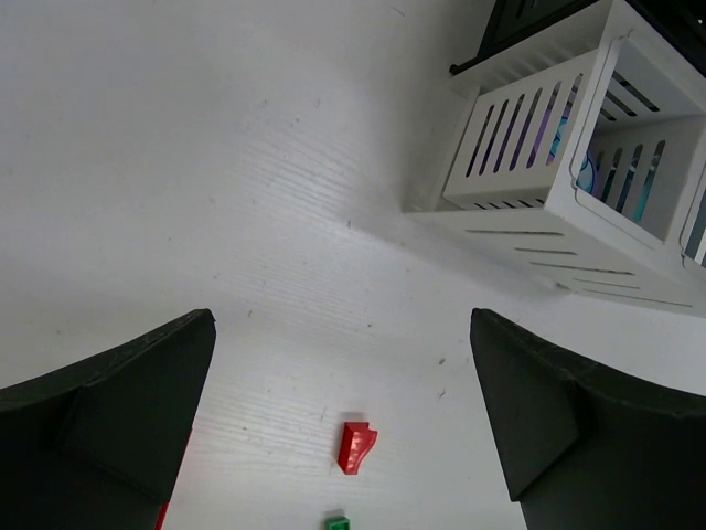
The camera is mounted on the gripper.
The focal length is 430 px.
Along the viewing direction, how far away is point (8, 383)?
22.7 centimetres
Give me the range from the camera to point (470, 123).
29.2 centimetres
Estimate the distance that separates point (346, 32) and point (470, 123).
10.1 centimetres
How far away does point (14, 170) sit from the point where this was shot?
21.8 centimetres
In the actual world, point (135, 271) is how far from point (682, 284)?
30.5 centimetres
What distance is point (346, 32) from the camera at?
27.8 centimetres
